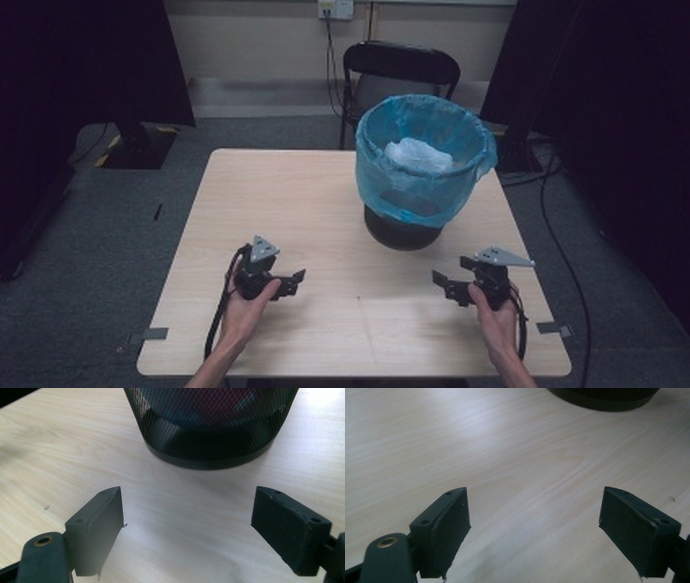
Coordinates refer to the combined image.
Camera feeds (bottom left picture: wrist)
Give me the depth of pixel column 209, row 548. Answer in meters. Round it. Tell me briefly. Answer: 0.15 m from the camera.
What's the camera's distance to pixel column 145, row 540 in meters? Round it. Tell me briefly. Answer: Around 0.16 m.
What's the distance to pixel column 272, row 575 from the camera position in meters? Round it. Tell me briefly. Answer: Depth: 0.13 m.
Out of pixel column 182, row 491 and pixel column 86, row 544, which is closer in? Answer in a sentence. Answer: Pixel column 86, row 544 is closer to the camera.
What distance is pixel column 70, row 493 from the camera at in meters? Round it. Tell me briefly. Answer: 0.22 m, roughly.
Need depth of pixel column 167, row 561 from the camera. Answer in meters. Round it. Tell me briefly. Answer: Estimated at 0.15 m.
